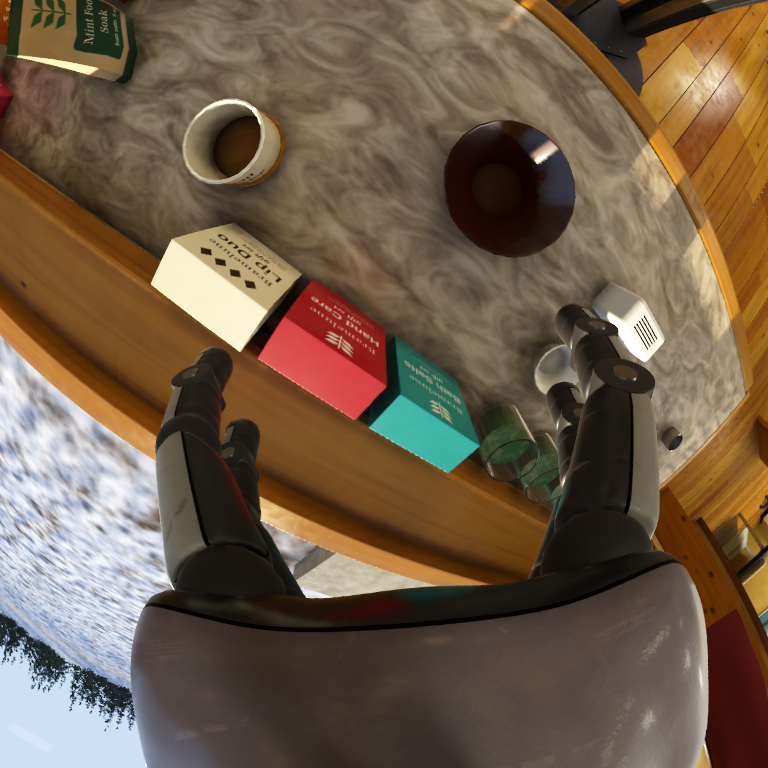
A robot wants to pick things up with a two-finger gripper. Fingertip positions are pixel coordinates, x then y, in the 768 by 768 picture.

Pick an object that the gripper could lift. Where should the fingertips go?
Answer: [[655, 446], [679, 420]]

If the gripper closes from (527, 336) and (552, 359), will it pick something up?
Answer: Yes

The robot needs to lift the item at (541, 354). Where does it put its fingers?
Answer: [[528, 334], [550, 361]]

